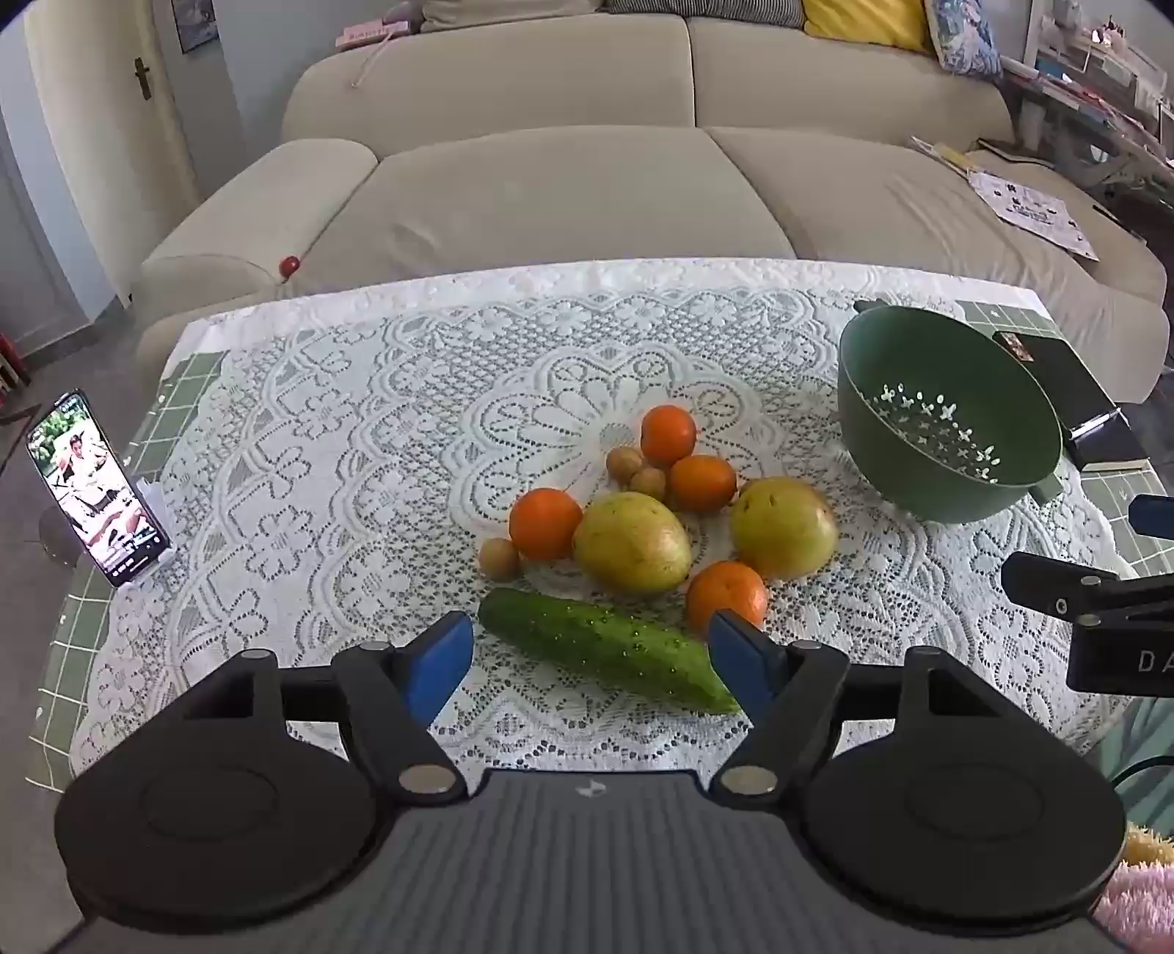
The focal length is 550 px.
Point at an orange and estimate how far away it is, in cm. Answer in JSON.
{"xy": [544, 518], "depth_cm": 33.0}
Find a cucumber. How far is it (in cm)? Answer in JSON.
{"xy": [642, 657], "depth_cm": 27.5}
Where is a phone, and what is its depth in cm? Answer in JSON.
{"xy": [119, 534], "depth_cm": 31.5}
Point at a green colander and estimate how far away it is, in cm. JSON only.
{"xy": [947, 425], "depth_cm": 41.2}
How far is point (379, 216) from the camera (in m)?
0.736
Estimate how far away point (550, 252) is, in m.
0.624
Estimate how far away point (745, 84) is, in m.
0.967
